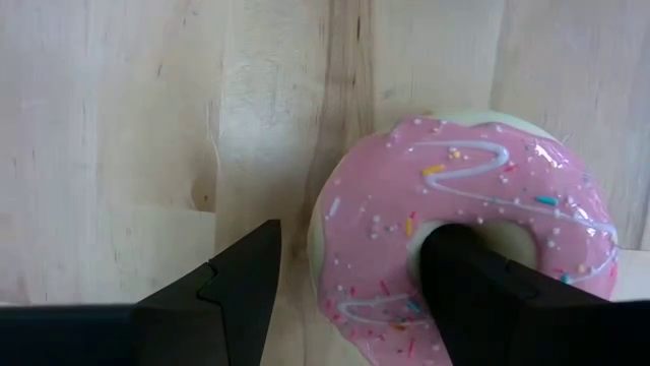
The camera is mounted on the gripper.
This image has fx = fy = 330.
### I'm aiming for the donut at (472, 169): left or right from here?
Right

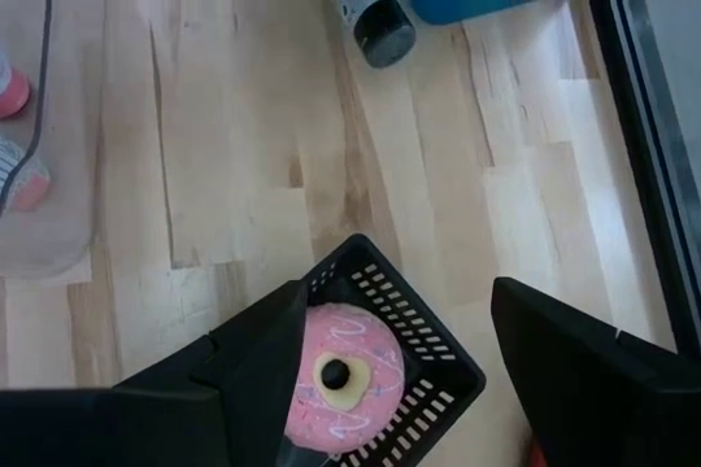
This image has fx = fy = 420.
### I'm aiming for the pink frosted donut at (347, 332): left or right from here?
Left

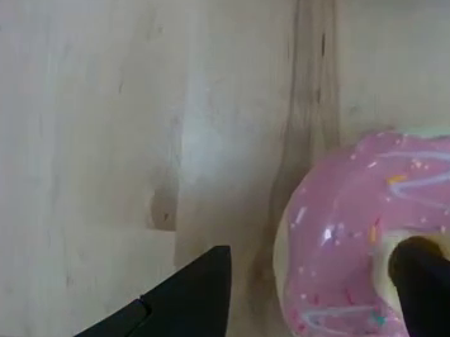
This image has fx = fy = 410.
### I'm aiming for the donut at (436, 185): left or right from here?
Right

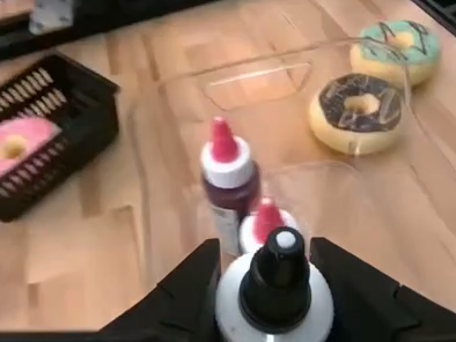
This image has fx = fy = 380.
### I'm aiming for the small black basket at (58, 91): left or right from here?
Left

